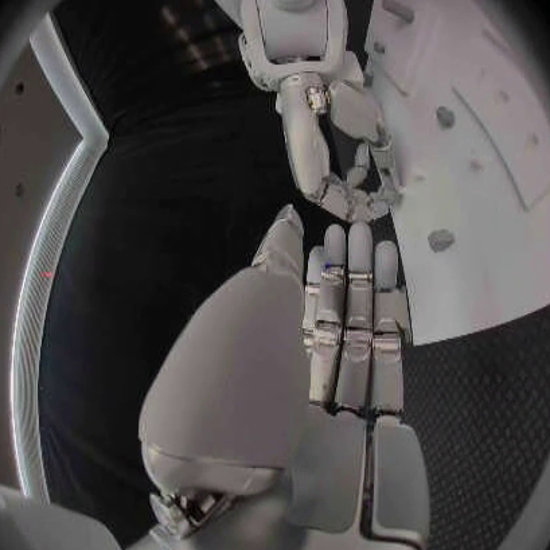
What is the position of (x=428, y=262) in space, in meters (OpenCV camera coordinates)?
(0.164, -0.014, 0.156)

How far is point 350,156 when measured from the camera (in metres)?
0.368

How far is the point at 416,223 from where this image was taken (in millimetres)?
173

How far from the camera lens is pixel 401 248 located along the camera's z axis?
205 mm

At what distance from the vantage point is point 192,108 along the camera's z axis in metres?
1.104

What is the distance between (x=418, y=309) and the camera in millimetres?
169

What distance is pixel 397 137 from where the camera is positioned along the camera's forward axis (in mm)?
189

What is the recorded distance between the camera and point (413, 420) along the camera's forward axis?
152 millimetres

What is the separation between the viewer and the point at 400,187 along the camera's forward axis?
18.0 centimetres

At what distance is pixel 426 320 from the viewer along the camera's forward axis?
0.155 m
